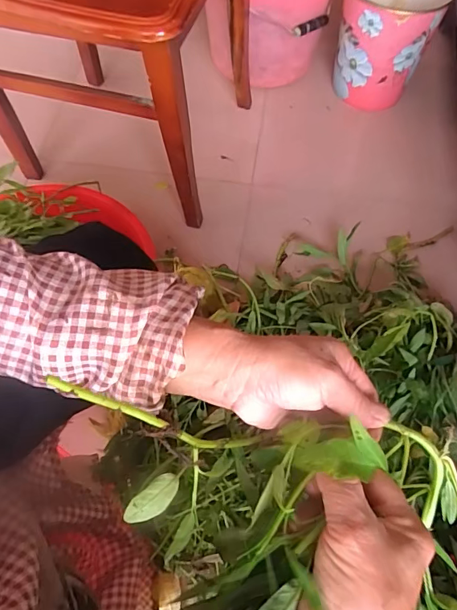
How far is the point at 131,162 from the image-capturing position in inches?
37.80

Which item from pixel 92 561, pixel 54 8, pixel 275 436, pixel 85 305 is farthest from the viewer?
pixel 54 8

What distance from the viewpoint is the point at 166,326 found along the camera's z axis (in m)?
0.264

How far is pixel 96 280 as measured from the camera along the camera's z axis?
0.908 ft

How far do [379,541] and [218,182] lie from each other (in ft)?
2.798

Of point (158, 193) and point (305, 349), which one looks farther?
point (158, 193)

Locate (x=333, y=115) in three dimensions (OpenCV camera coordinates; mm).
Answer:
(255, -463, 1061)

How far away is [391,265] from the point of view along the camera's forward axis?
0.864 m

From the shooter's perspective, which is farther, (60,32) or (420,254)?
(420,254)

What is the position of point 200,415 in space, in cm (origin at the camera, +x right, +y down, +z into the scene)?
(-3.9, 15.6, 61.1)

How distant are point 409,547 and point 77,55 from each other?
4.084 ft

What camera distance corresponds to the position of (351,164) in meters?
0.982

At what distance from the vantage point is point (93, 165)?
3.231ft

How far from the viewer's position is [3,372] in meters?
0.282

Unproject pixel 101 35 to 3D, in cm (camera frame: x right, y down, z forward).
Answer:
(-16.5, -34.9, 56.9)

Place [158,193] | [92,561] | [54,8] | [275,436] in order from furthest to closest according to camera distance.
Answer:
1. [158,193]
2. [54,8]
3. [92,561]
4. [275,436]

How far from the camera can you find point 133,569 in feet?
1.491

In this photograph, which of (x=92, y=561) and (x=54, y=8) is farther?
(x=54, y=8)

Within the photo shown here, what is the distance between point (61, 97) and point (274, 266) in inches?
18.92

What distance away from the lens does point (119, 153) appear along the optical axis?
3.117 feet

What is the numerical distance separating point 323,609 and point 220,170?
0.890m

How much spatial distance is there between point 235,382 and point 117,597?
0.995 feet

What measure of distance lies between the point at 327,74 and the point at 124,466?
99.2 cm
